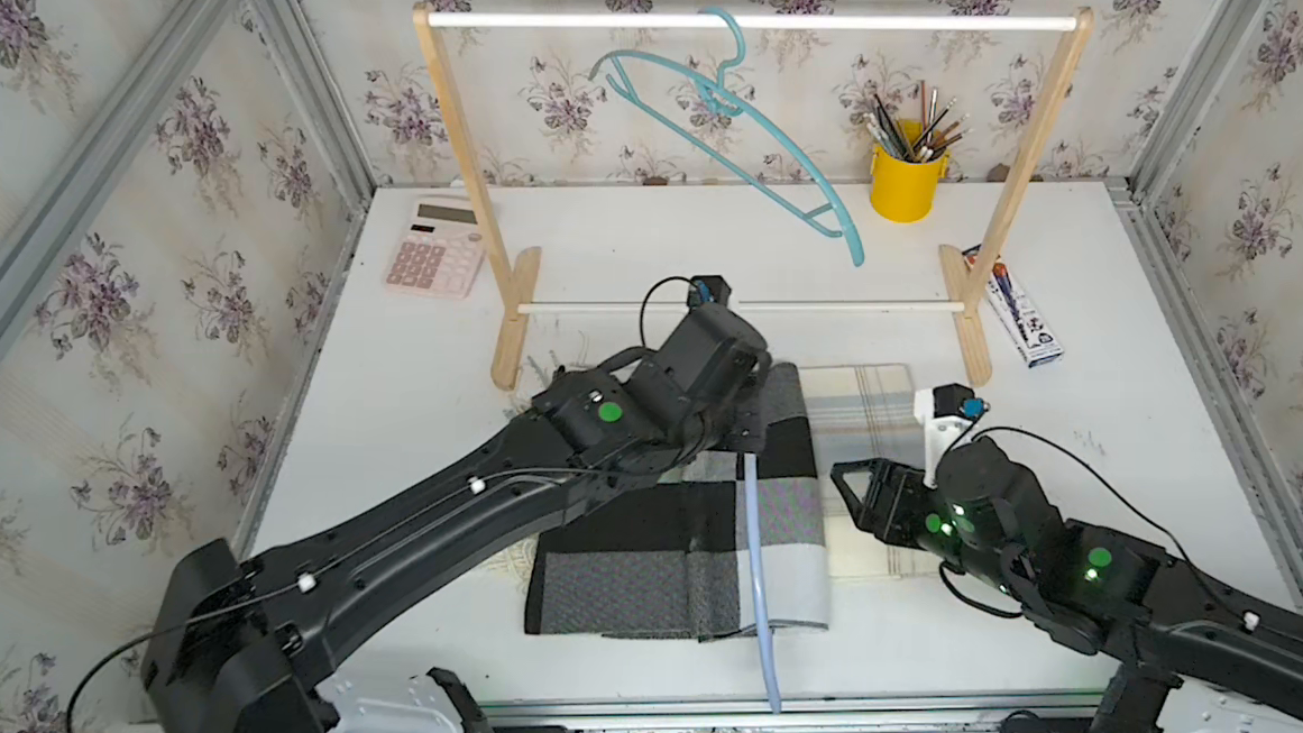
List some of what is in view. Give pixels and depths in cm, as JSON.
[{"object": "teal clothes hanger", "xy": [811, 219], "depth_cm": 82.1}, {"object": "blue white pencil box", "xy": [1036, 341], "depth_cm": 104.5}, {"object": "pink calculator", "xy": [437, 249], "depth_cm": 112.9}, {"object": "yellow pencil cup", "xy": [904, 191], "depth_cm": 116.7}, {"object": "pencils in cup", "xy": [936, 130], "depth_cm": 114.1}]
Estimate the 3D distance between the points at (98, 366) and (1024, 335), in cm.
100.2
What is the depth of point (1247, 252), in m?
1.065
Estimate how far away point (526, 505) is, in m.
0.486
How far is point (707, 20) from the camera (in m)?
0.733
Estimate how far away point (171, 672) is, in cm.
42.7
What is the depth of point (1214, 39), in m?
1.068
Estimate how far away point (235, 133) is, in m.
0.962
